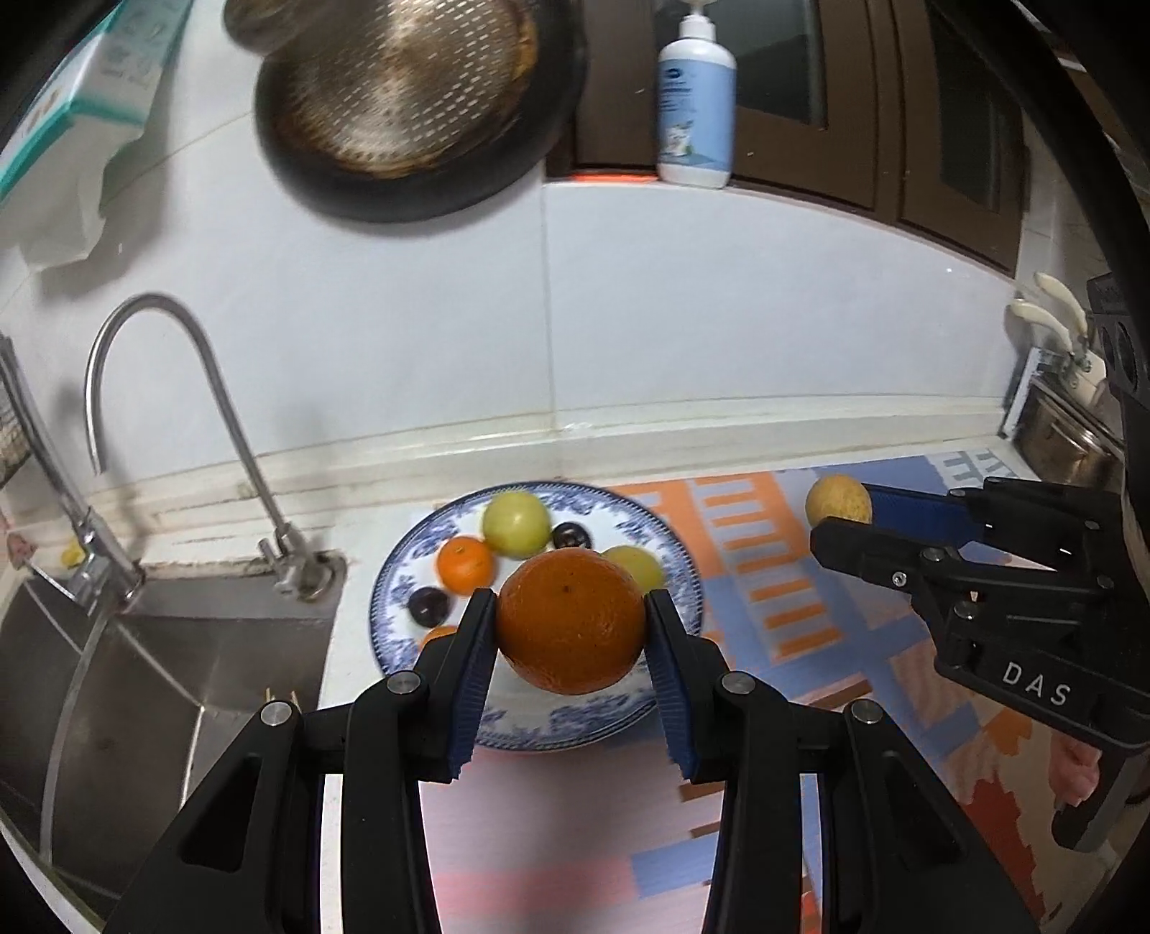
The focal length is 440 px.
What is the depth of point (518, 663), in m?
0.10
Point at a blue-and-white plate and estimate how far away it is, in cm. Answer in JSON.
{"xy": [525, 718], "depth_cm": 21.2}
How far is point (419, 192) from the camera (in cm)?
21.9
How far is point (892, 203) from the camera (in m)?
0.32
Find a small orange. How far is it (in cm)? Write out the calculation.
Position in the image: (465, 562)
Opposite edges: (440, 577), (491, 551)
Size in the image = √((491 - 440)² + (577 - 551)²) = 57 px
True size ≈ 3.8 cm
Distance = focal length × true size / size in the image = 440 × 3.8 / 57 = 29.3 cm
